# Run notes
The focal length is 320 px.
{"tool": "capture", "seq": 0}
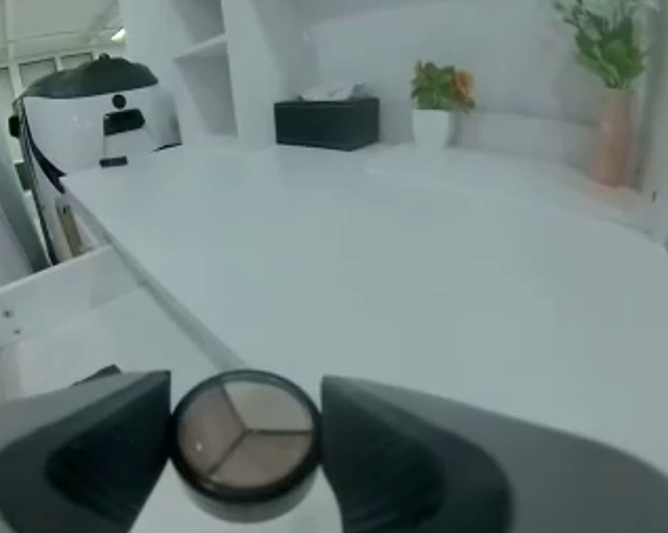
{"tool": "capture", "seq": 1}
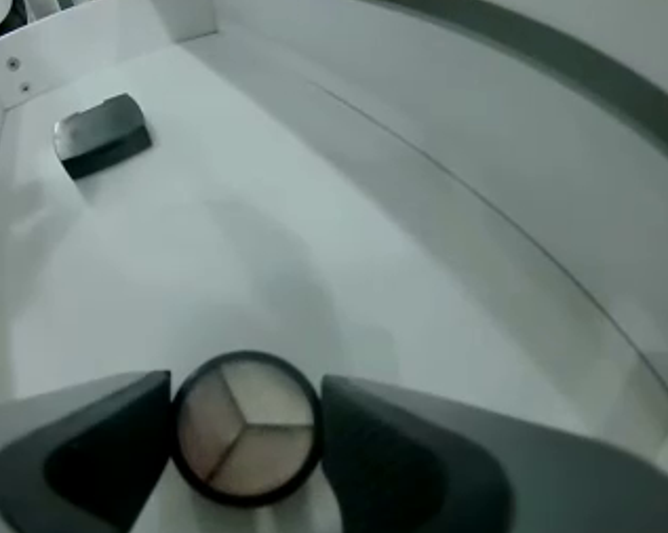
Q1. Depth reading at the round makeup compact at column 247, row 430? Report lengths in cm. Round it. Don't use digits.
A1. Nine centimetres

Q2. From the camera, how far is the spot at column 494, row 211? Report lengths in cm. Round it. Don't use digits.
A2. Eighteen centimetres

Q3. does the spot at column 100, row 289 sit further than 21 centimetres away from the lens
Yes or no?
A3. No

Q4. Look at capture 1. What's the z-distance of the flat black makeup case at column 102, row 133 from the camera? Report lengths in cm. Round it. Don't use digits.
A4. Sixteen centimetres

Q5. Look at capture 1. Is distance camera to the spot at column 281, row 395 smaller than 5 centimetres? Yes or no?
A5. No

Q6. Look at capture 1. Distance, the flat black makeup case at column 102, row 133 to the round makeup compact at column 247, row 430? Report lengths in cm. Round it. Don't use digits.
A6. Twenty centimetres

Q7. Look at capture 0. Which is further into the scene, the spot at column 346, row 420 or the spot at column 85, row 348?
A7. The spot at column 85, row 348

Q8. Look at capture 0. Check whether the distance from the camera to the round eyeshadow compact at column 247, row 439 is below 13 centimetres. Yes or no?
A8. Yes

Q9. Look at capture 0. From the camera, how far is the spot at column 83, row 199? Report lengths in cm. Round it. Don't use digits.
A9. Forty-one centimetres

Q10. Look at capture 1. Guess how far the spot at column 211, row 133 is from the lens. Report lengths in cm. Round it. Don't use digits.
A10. Twenty centimetres

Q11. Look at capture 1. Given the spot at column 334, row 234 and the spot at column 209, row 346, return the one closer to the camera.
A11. The spot at column 209, row 346

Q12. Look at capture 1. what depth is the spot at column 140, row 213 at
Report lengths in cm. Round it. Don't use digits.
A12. Sixteen centimetres

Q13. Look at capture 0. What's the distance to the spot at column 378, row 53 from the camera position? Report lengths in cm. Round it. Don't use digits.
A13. Sixty-one centimetres

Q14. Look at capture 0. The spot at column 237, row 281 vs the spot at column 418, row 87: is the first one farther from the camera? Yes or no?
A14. No

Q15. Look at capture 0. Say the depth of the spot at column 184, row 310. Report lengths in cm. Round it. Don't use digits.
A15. Twenty-one centimetres

